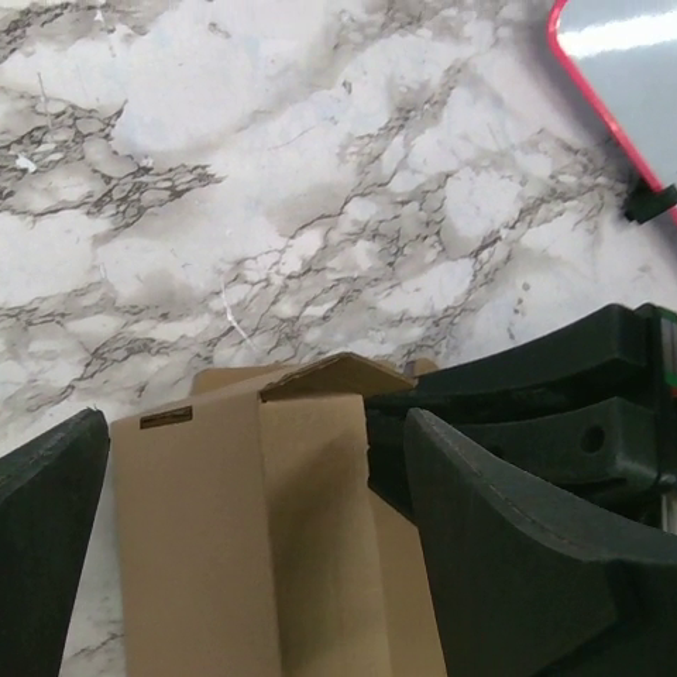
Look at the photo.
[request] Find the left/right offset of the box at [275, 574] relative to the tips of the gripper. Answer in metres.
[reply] right 0.005m
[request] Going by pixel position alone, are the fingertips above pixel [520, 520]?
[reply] yes
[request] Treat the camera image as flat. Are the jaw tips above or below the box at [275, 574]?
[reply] above
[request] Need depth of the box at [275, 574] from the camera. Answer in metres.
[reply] 0.151m
